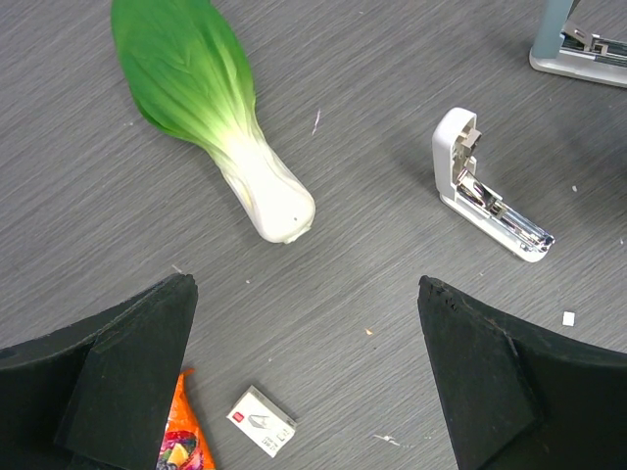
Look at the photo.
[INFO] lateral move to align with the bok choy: Left: 3.7 in.
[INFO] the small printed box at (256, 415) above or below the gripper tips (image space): Below.
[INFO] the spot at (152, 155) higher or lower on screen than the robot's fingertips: Higher.
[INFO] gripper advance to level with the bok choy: 8.2 in.
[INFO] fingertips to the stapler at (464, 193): 8.4 in.
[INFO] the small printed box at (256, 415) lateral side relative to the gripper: Left.
